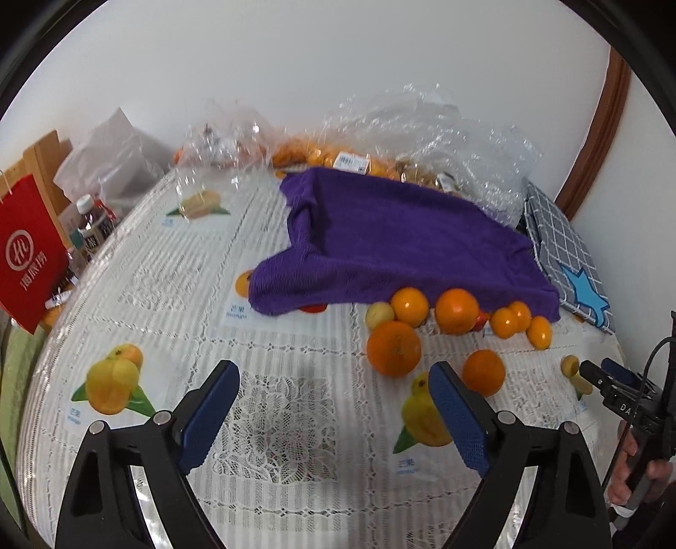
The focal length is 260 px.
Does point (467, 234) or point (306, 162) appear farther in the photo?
point (306, 162)

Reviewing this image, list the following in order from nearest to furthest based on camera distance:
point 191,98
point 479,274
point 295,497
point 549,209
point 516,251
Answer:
point 295,497
point 479,274
point 516,251
point 191,98
point 549,209

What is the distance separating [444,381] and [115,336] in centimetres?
23.9

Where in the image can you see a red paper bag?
(30,249)

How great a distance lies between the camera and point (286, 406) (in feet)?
0.521

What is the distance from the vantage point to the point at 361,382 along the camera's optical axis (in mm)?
181

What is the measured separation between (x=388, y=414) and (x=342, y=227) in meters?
0.212

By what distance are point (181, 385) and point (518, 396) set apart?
0.948ft

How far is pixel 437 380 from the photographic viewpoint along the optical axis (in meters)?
0.101

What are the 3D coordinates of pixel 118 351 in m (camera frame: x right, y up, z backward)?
(-0.175, -0.048, -0.153)

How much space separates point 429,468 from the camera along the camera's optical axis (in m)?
0.141

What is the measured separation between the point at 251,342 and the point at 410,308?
0.129 m

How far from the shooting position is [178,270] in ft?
0.721

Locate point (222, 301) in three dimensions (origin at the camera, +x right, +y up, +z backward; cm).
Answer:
(-9.4, -0.7, -20.6)

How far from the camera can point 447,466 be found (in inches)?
5.59

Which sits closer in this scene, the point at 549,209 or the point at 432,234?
the point at 432,234

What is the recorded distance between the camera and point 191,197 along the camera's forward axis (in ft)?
0.893

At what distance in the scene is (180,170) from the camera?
271 millimetres

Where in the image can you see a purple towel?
(397, 245)
